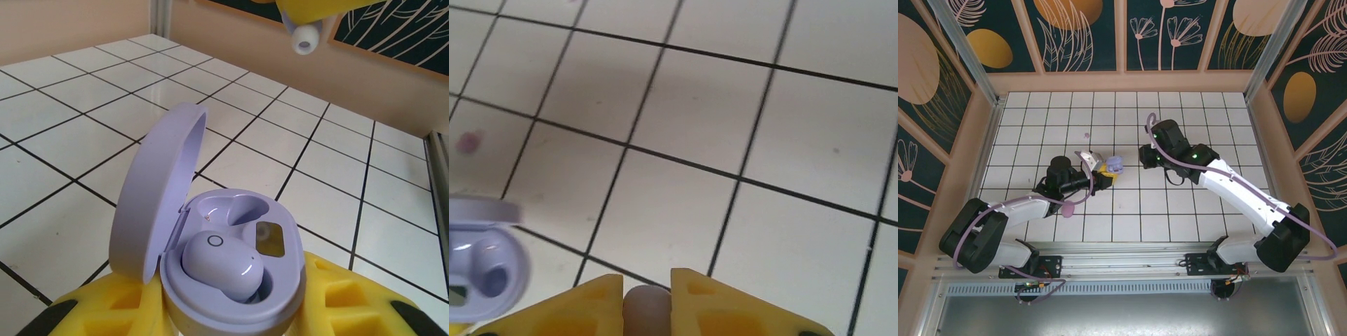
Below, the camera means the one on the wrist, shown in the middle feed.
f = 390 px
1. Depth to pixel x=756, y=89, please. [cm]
33
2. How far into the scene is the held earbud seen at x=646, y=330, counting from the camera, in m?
0.08
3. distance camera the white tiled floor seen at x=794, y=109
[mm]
315
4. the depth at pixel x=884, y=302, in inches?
11
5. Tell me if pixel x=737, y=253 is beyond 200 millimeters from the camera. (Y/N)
Y.
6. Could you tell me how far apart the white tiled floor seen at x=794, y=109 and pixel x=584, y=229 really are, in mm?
200
